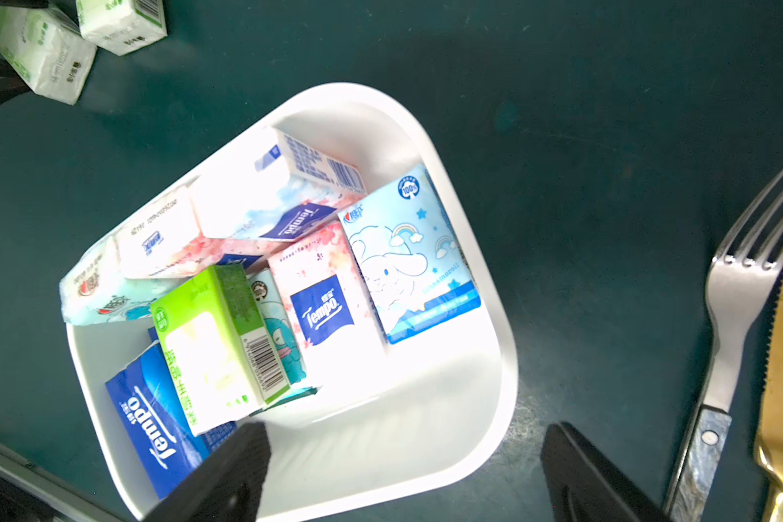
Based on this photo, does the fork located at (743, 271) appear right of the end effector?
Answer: yes
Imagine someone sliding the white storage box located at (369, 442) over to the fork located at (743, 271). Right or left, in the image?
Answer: right
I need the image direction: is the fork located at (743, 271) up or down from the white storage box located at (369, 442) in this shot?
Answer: up
